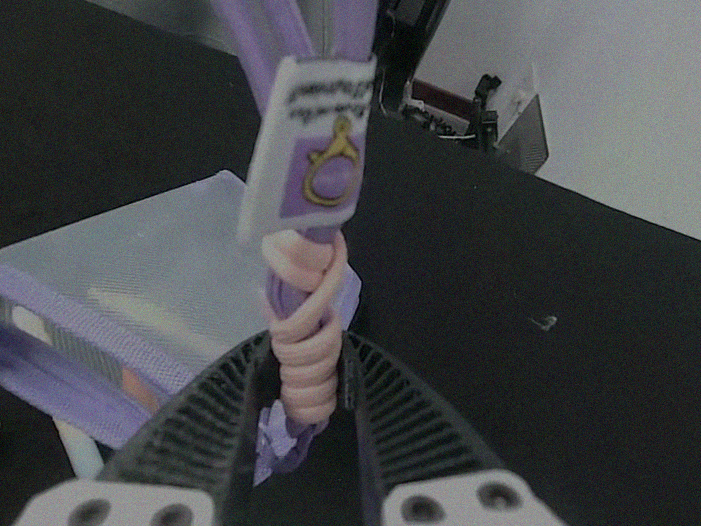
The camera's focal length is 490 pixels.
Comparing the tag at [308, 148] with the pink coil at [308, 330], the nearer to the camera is the tag.
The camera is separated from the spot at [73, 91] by 36.2 centimetres.
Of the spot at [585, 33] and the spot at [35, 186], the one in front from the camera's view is the spot at [35, 186].
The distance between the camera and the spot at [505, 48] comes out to 143.9 centimetres.
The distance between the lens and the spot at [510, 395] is 31.6 centimetres.
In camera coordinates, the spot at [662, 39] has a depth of 86.2 centimetres.
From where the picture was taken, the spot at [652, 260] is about 42.3 centimetres away.
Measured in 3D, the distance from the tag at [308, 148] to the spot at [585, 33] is 124.1 centimetres.
